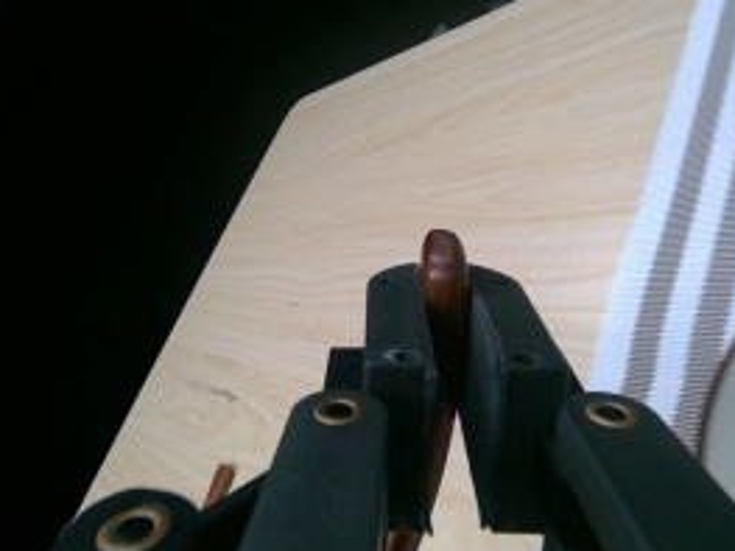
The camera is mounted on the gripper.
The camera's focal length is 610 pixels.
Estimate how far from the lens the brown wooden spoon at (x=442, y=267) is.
Roughly 9.7 cm

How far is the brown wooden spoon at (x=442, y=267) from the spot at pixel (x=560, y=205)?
Roughly 22.7 cm

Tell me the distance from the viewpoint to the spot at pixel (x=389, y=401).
Roughly 7.5 cm

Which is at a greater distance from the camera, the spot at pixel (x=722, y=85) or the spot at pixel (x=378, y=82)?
The spot at pixel (x=378, y=82)

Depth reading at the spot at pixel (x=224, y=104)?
Roughly 124.6 cm

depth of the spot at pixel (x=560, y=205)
Roughly 30.4 cm

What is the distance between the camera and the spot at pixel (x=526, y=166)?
Roughly 33.9 cm

